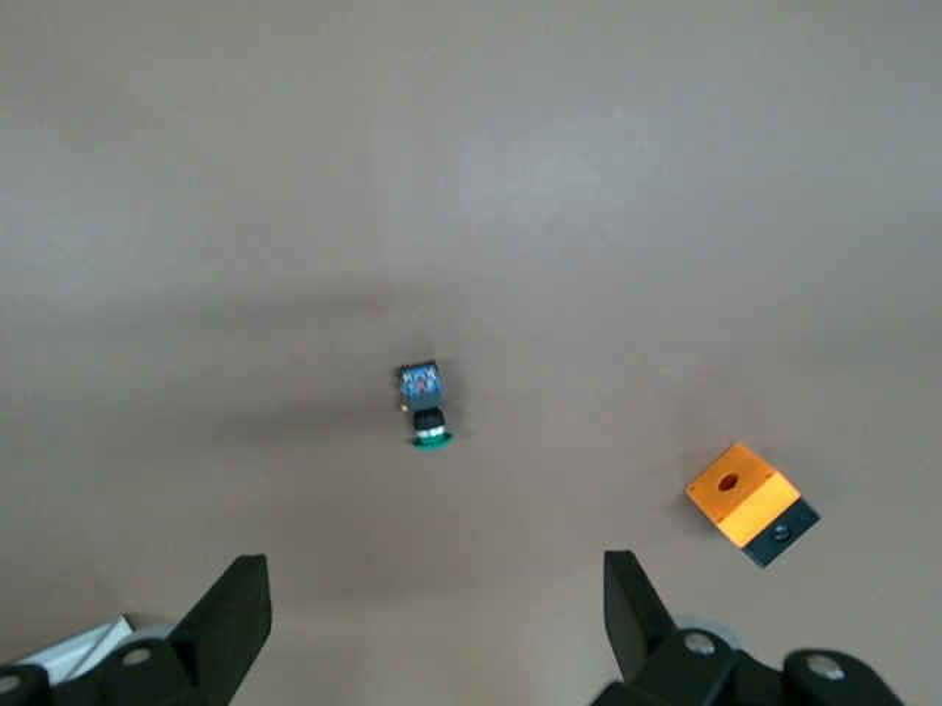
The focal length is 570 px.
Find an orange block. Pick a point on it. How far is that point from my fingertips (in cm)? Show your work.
Where the fingertips would meet: at (436, 562), depth ~ 16.4 cm
Orange block: at (741, 491), depth ~ 50.8 cm
Forward = object depth - fingertip depth = 50.8 - 16.4 = 34.4 cm
Right of the fingertips ~ 25.0 cm
Down from the fingertips ~ 6.3 cm
Straight-line distance = sqrt(forward**2 + right**2 + down**2) = sqrt(34.4**2 + 25.0**2 + 6.3**2) = 43.0 cm
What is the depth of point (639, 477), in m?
0.565
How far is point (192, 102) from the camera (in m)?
0.474
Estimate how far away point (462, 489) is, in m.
0.562
